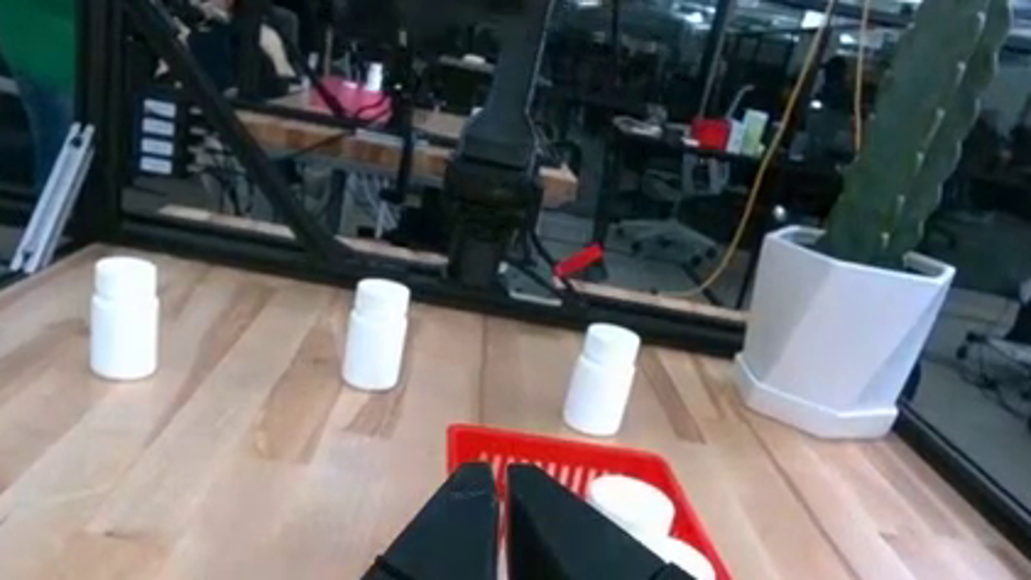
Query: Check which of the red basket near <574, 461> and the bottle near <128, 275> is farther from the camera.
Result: The bottle
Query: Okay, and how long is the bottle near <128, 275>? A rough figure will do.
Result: Roughly 3 inches
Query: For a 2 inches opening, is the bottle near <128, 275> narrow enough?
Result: Yes
